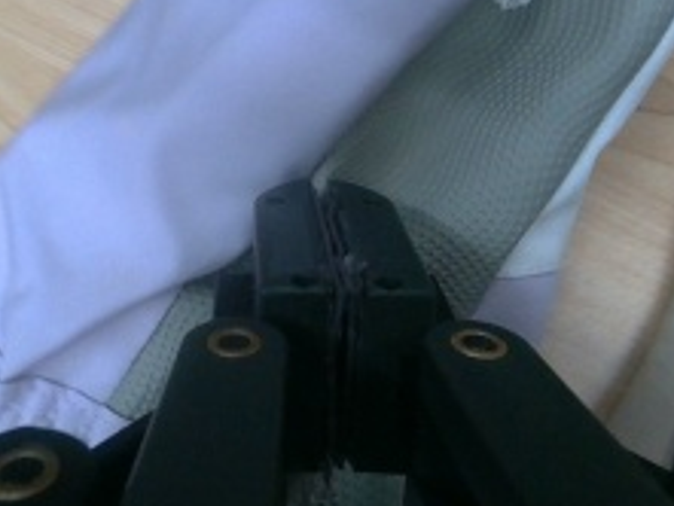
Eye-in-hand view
what depth is the surface at x=596, y=193 at
(in cm) Round it. Return JSON.
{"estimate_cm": 13}

what depth is the surface at x=471, y=166 at
(in cm) Round it. Return JSON.
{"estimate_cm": 11}

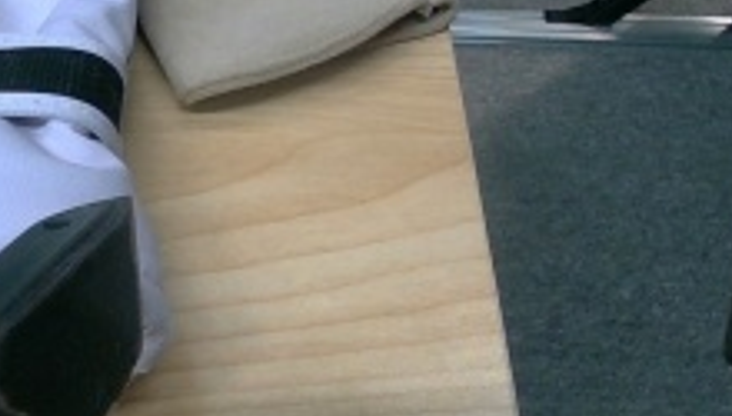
what depth is the surface at x=51, y=387 at
(in cm) Round it. Return JSON.
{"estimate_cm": 7}

what depth is the surface at x=500, y=98 at
(in cm) Round it. Return JSON.
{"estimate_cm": 119}

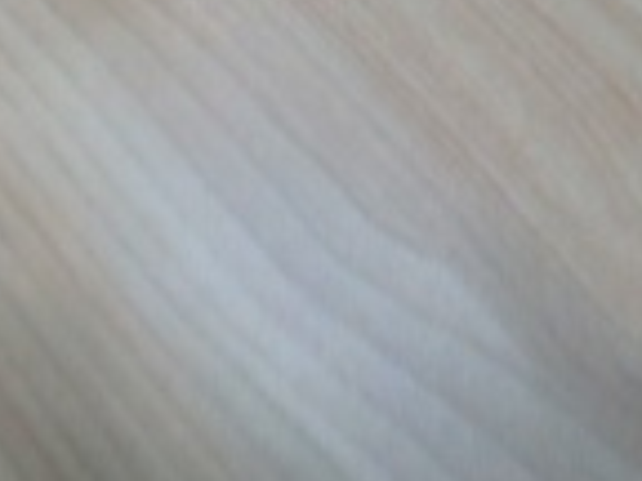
what depth is the surface at x=621, y=6 at
(in cm) Round it. Return JSON.
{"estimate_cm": 21}

what depth is the surface at x=639, y=167 at
(in cm) Round it. Return JSON.
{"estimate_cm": 18}

